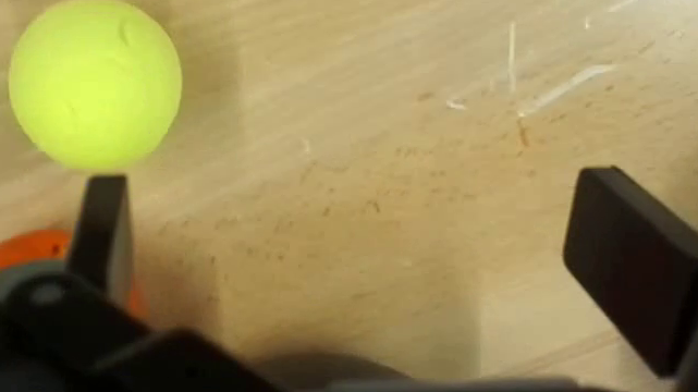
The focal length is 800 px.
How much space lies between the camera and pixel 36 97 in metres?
0.249

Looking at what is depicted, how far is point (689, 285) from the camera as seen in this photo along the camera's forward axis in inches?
4.99

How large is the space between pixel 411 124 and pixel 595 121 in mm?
73

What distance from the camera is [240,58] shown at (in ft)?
1.005

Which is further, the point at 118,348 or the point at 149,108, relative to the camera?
the point at 149,108

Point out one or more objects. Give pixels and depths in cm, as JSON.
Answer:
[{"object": "yellow fruit", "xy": [96, 82], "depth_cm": 24.5}]

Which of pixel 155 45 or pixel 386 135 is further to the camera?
pixel 386 135

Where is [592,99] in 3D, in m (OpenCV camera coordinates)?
(0.095, -0.038, 0.331)

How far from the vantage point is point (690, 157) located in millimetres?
345

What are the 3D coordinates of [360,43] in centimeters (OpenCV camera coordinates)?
(0.4, -5.9, 31.2)

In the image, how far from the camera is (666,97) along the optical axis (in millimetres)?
336

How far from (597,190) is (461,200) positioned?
0.592 feet

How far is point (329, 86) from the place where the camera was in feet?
1.031

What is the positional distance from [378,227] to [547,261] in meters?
0.073

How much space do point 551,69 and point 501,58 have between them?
20mm

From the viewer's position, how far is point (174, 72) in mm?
261

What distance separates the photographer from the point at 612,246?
149mm

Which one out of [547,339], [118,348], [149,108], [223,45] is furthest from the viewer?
[547,339]
